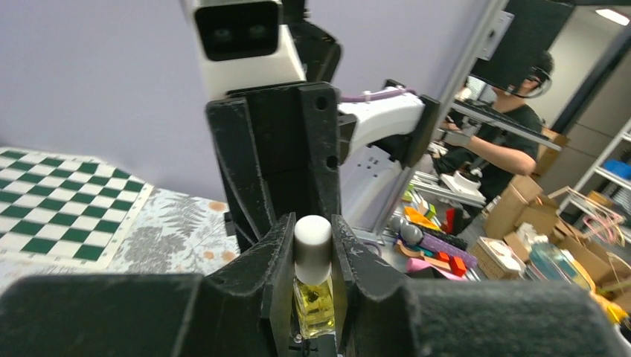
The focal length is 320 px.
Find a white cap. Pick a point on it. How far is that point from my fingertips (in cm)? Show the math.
Where the fingertips would meet: pixel (312, 222), depth ≈ 14.9 cm
White cap: pixel (312, 230), depth ≈ 12.7 cm
Ahead = object depth - fingertip depth = 12.7 - 14.9 = -2.2 cm
Right of the fingertips ≈ 0.0 cm
Down from the fingertips ≈ 0.0 cm
Total distance = √(ahead² + right² + down²) = √((-2.2)² + 0.0² + 0.0²) = 2.2 cm
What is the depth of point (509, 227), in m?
2.859
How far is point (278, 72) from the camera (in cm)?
18.9
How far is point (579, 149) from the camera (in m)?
4.070
